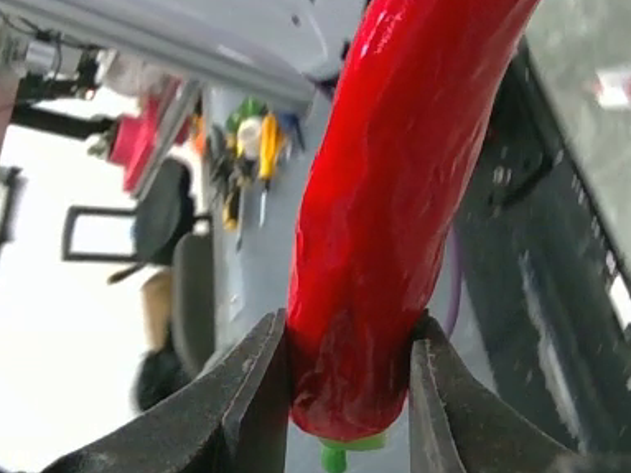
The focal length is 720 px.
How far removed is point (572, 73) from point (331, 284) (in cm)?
42.4

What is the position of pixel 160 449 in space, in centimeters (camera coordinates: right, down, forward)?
(-1.6, 2.3, 7.8)

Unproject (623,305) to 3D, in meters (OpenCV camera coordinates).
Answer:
(0.181, 0.041, 0.406)

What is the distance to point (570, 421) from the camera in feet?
1.359

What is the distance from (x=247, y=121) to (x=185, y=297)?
32.0cm

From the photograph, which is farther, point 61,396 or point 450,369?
point 61,396

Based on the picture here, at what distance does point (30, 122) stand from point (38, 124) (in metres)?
0.015

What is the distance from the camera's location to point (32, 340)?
256.6 cm

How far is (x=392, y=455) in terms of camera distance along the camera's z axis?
574 mm

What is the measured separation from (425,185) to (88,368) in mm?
2581

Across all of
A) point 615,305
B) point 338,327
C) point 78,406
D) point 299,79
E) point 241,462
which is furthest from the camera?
point 78,406

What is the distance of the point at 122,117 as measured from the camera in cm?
147.5

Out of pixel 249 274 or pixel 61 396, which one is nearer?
pixel 249 274

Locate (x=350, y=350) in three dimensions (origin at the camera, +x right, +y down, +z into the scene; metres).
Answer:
(0.007, 0.021, 0.131)

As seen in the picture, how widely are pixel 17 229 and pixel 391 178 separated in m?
2.981

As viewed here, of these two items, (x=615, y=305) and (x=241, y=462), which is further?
(x=615, y=305)

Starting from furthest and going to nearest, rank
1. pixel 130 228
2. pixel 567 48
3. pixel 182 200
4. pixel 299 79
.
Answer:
pixel 130 228 > pixel 182 200 > pixel 299 79 > pixel 567 48

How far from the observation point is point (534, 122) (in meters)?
0.507

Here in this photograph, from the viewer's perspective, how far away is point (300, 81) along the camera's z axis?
2.834 feet

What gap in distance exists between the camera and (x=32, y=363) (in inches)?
98.78

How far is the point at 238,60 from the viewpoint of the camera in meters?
0.827

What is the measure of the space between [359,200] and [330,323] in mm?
24

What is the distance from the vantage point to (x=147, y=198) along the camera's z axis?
1.976 m
